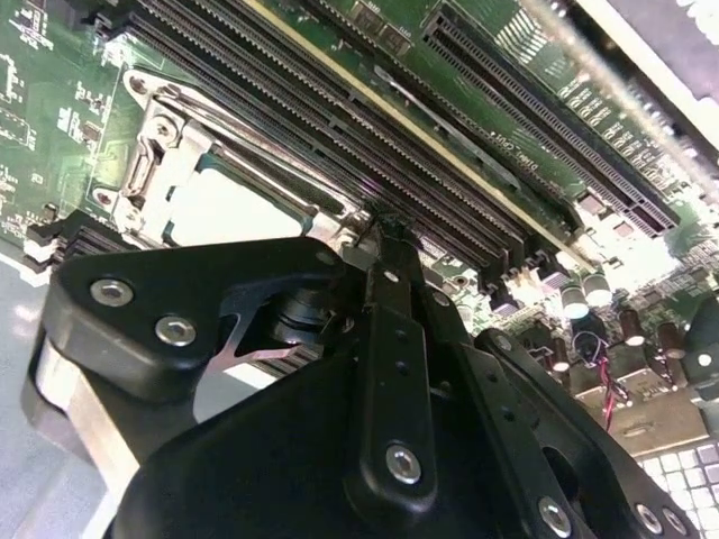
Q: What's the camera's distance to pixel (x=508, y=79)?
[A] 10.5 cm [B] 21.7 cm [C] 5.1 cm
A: [A]
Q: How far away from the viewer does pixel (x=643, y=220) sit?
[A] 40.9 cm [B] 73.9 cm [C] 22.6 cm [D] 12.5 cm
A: [D]
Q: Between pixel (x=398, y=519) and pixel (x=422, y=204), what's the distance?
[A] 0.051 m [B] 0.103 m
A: [B]
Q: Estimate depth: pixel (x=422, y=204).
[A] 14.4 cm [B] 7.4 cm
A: [A]
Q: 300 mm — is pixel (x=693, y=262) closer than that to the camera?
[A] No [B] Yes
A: [B]
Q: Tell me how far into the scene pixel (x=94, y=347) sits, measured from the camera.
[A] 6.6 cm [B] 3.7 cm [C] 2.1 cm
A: [A]
